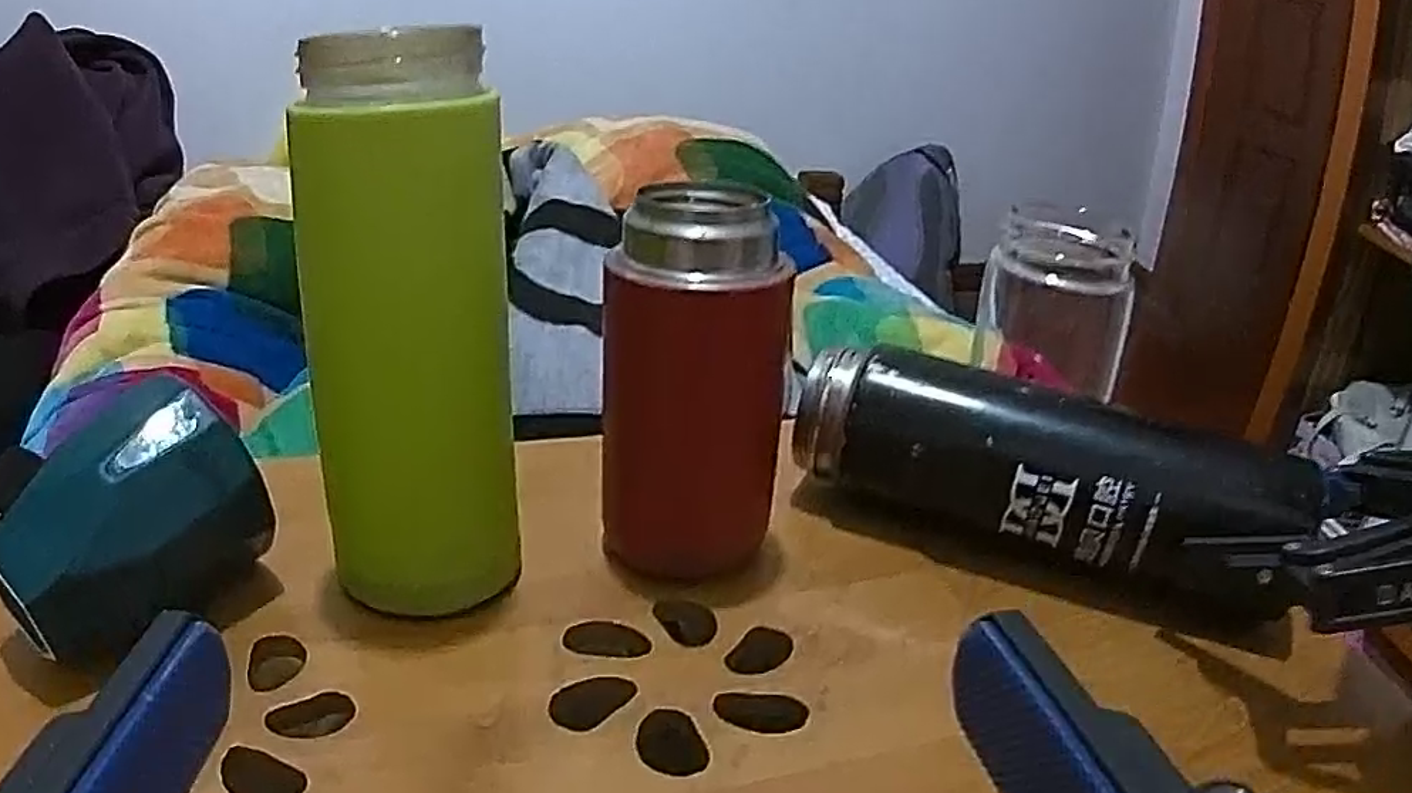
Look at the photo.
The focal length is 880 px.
If the image were wrongly displayed as its mirror image, which way would one look from the green bottle located at [391, 130] to find the red flask, left or right? Return JSON.
Answer:
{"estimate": "left"}
If the robot must leave behind whichever item appears nearer the top of the photo, which of the green bottle located at [391, 130] or the red flask does it take? Return JSON.
Answer:
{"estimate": "the red flask"}
Suppose the robot picks up the red flask, then the green bottle located at [391, 130]. Which way does its hand move between the picks, right or left? Return JSON.
Answer:
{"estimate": "left"}
